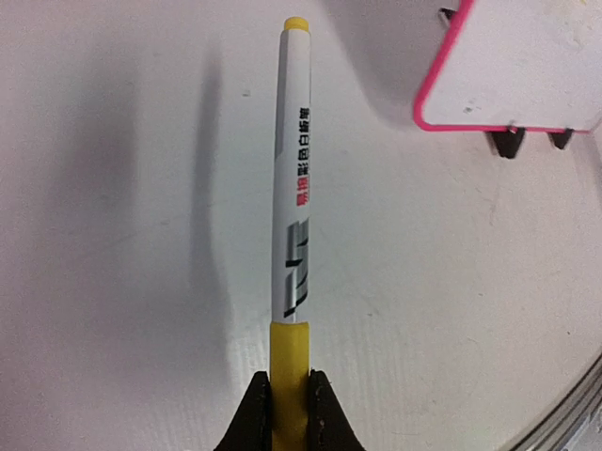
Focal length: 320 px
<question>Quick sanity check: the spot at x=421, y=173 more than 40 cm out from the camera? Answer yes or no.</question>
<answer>no</answer>
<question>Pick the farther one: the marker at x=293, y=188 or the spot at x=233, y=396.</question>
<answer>the spot at x=233, y=396</answer>
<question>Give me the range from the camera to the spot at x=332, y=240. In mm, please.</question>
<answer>184 mm</answer>
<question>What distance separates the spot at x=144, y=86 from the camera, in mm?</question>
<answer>163 mm</answer>
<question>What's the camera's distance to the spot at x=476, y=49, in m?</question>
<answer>0.145 m</answer>
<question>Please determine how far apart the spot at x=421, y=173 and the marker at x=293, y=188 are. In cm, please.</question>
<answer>15.9 cm</answer>
